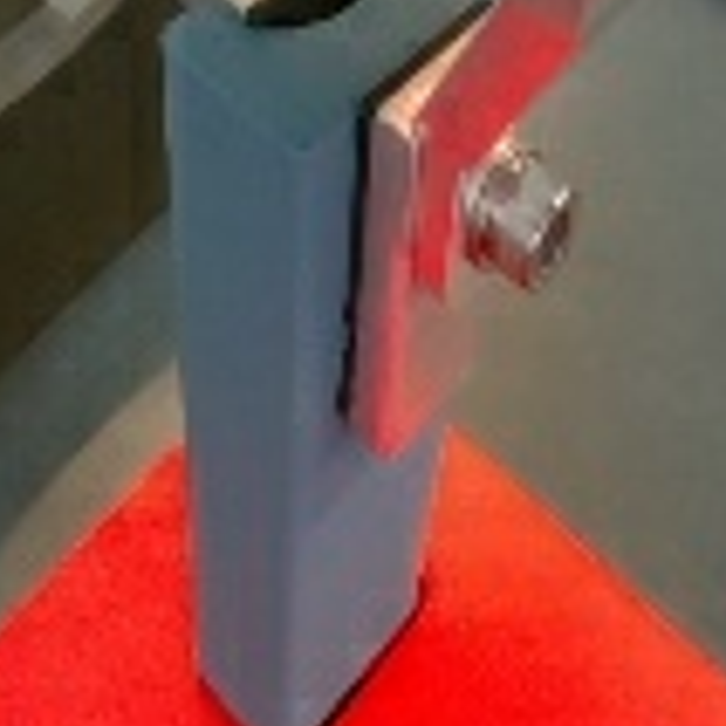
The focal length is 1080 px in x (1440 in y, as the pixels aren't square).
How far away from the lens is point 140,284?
12.22 inches

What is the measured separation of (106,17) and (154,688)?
0.142 m

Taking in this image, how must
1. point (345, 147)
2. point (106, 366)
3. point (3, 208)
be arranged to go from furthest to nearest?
1. point (106, 366)
2. point (3, 208)
3. point (345, 147)

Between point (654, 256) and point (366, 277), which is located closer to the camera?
point (366, 277)

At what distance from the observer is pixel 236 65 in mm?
125

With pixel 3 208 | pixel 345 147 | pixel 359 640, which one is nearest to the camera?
pixel 345 147

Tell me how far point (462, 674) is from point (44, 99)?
0.496 ft

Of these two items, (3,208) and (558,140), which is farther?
(558,140)

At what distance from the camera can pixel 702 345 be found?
1.025 ft

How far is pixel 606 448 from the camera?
29.1 centimetres

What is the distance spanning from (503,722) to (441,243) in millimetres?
93

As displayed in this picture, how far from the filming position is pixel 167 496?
0.212 meters

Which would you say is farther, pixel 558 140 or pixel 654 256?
pixel 558 140

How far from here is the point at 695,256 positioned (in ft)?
1.084

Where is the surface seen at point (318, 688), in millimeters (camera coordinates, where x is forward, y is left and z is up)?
(181, 8, -42)

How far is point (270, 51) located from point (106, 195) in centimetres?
18.5

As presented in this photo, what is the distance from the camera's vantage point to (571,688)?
0.197 metres

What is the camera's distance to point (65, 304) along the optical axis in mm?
303

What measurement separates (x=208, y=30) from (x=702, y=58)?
28.6 cm

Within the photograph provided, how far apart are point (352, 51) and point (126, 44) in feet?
0.570

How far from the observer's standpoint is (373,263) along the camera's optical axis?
5.09 inches

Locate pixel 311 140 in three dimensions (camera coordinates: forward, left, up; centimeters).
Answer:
(11.9, 0.6, 1.8)

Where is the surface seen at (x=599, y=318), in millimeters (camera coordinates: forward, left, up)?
(316, -67, 9)
